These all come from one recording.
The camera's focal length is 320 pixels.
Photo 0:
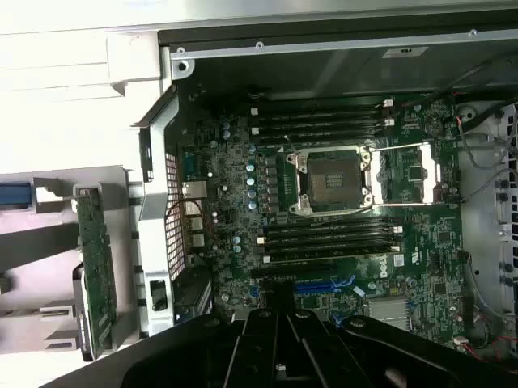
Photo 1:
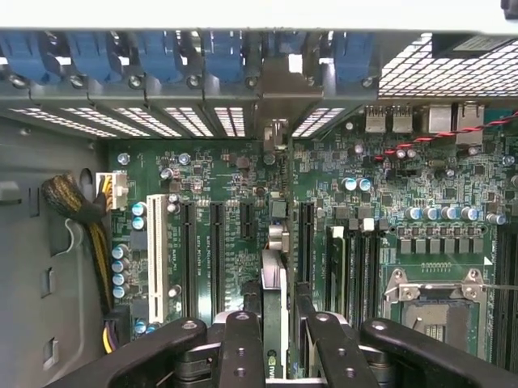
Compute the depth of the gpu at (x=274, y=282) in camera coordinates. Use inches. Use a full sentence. In this image, the depth of the gpu at (x=274, y=282) is roughly 5.3 inches.
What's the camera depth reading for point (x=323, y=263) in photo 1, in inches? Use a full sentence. Measured from the camera, point (x=323, y=263) in photo 1 is 8.9 inches away.
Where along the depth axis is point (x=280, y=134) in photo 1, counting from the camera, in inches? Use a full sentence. The depth of point (x=280, y=134) in photo 1 is 5.9 inches.
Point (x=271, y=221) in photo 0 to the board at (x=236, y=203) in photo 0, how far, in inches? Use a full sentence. Measured in 3D, the distance from point (x=271, y=221) in photo 0 to the board at (x=236, y=203) in photo 0 is 1.8 inches.
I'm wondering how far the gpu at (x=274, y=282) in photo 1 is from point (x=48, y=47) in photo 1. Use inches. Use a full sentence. As the crow flies, point (x=48, y=47) in photo 1 to the gpu at (x=274, y=282) in photo 1 is 4.6 inches.
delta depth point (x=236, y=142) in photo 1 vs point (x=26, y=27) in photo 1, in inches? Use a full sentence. The depth offset of point (x=236, y=142) in photo 1 relative to point (x=26, y=27) in photo 1 is 5.9 inches.
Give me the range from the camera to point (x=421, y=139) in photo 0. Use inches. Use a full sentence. From where the picture was taken, point (x=421, y=139) in photo 0 is about 13.9 inches away.
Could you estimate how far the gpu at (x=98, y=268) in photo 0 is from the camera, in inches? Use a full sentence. The estimated depth of the gpu at (x=98, y=268) in photo 0 from the camera is 12.3 inches.
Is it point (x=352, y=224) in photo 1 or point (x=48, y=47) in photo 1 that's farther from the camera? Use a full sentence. Measured from the camera, the farther of point (x=352, y=224) in photo 1 and point (x=48, y=47) in photo 1 is point (x=352, y=224) in photo 1.
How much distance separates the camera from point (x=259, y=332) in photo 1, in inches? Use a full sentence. Point (x=259, y=332) in photo 1 sits 3.8 inches from the camera.
